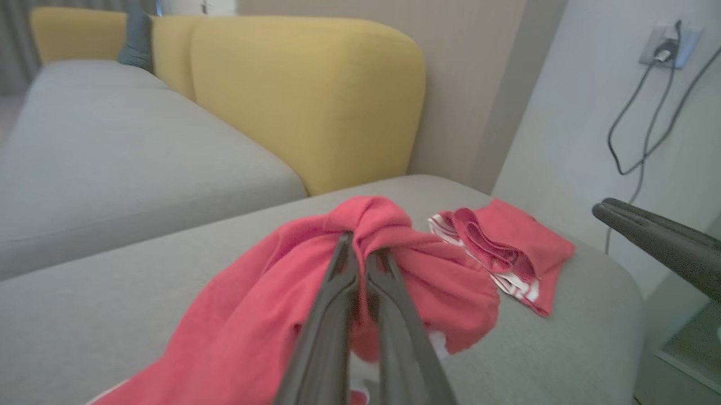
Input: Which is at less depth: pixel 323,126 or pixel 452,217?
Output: Pixel 452,217
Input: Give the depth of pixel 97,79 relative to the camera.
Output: 1235 mm
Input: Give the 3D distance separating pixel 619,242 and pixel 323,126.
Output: 840 mm
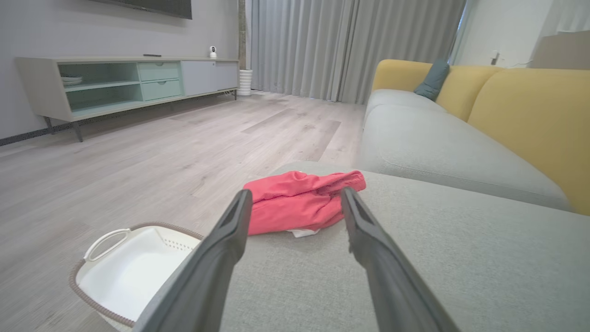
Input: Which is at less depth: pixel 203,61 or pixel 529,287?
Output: Pixel 529,287
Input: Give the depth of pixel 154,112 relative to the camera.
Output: 2181 mm
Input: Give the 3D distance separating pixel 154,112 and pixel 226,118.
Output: 719 mm
